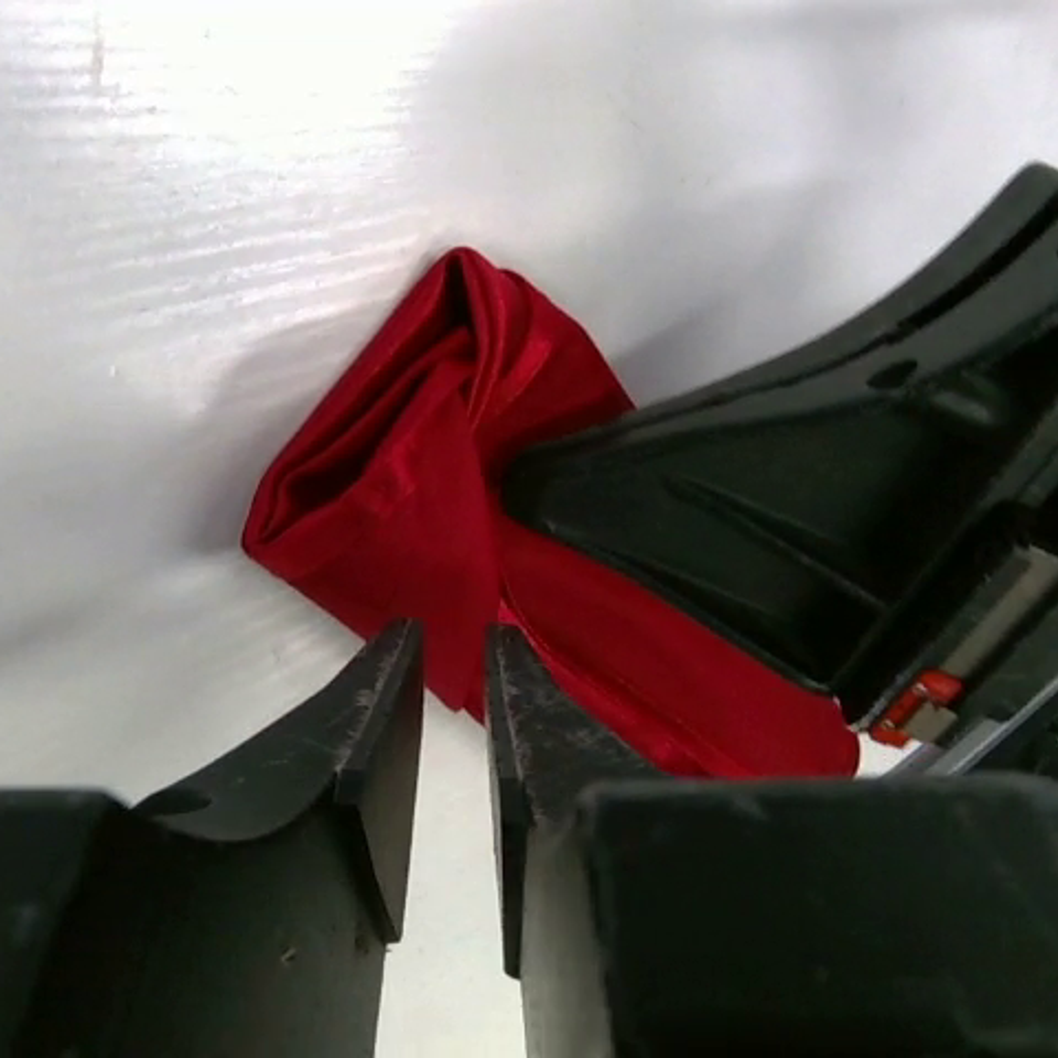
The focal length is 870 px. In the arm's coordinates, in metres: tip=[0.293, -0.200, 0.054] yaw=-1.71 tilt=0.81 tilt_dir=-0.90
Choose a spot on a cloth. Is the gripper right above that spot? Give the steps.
Cloth: at (375, 512)
Spot straight below the gripper: (366, 580)
Gap right in the picture ≈ 0.000 m
Gap up in the picture ≈ 0.016 m
Picture right, in the arm's axes = (cos(yaw), sin(yaw)) = (cos(-1.71), sin(-1.71)) = (-0.139, -0.990)
Picture up, in the arm's axes = (-sin(yaw), cos(yaw)) = (0.990, -0.139)
Move = gap right × picture right + gap up × picture up = 0.000 × (-0.139, -0.990) + 0.016 × (0.990, -0.139) = (0.016, -0.002) m
New position = tip + move = (0.293, -0.200) + (0.016, -0.002) = (0.309, -0.202) m
Length of the move = √(0.016² + (-0.002)²) = 0.016 m
Lined up (within 0.02 m)? 0.016 < 0.02, so yes
